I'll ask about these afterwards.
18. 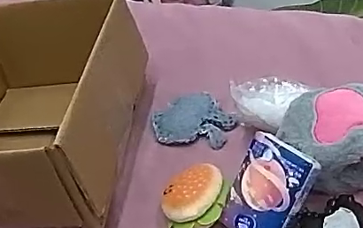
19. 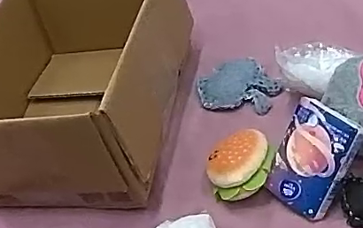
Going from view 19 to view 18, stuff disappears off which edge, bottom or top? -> bottom
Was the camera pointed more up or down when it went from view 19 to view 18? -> up
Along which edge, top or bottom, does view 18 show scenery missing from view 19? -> top
